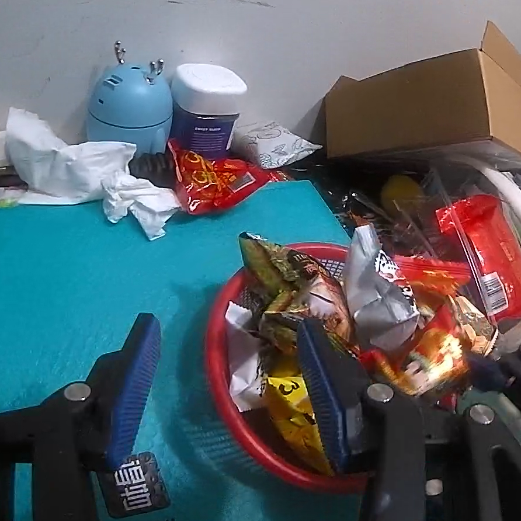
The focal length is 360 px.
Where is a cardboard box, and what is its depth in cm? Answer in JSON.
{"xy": [475, 101], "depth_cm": 25.2}
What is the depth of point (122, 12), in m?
0.29
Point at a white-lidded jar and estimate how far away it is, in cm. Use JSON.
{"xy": [208, 93], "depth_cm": 32.1}
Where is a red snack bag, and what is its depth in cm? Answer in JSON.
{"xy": [504, 267], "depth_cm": 28.6}
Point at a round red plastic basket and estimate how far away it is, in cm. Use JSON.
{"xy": [212, 341], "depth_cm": 19.3}
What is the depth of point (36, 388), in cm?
19.3
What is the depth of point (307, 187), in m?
0.40
